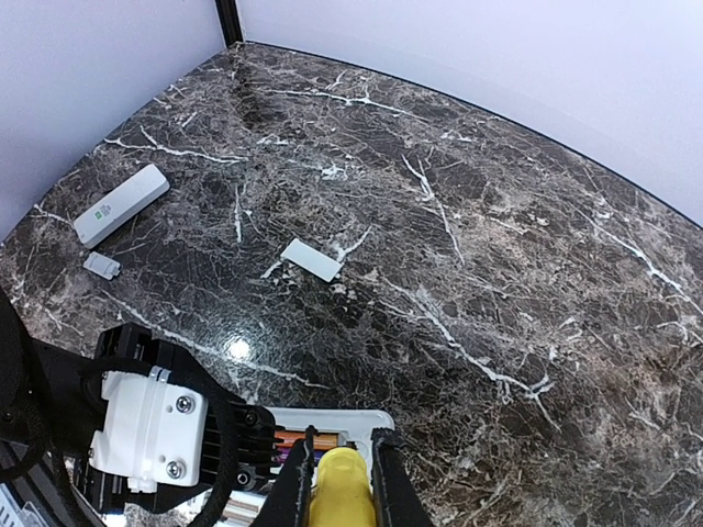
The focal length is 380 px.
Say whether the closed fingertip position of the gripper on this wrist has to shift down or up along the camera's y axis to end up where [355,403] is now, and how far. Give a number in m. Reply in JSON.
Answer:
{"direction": "down", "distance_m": 0.068}

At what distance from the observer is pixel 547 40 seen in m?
0.398

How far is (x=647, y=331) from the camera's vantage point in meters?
0.325

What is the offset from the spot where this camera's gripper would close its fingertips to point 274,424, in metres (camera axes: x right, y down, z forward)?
(-0.026, 0.009, 0.040)

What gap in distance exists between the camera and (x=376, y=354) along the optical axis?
0.332 m

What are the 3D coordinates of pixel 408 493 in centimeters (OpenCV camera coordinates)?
(1.4, 4.7, 6.6)

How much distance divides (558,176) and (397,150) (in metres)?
0.226

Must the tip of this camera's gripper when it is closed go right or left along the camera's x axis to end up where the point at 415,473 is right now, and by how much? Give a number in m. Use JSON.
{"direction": "right", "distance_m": 0.061}

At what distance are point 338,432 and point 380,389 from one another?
0.123 meters

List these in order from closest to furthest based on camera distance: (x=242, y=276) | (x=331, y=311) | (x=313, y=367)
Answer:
(x=313, y=367) < (x=331, y=311) < (x=242, y=276)

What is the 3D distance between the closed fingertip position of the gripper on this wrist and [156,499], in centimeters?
12.5

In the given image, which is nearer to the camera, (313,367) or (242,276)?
(313,367)

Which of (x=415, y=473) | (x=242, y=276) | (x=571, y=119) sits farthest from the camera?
(x=571, y=119)

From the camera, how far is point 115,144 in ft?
1.683

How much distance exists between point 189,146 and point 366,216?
28.3cm

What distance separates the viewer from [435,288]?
365 mm

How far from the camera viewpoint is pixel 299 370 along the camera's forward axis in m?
0.326

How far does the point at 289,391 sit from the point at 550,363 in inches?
9.79

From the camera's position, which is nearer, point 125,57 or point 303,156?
point 303,156

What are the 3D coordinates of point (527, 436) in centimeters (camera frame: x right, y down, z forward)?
(16.7, 15.4, 28.4)

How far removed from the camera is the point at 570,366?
0.314m

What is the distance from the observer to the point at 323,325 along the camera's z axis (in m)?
0.349

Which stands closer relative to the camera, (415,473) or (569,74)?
(415,473)

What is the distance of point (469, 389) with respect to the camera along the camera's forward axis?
1.020 feet

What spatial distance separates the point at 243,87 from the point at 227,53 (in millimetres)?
157

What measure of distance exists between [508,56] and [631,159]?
0.803ft

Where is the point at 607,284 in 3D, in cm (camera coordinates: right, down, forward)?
(30.6, 2.3, 35.7)
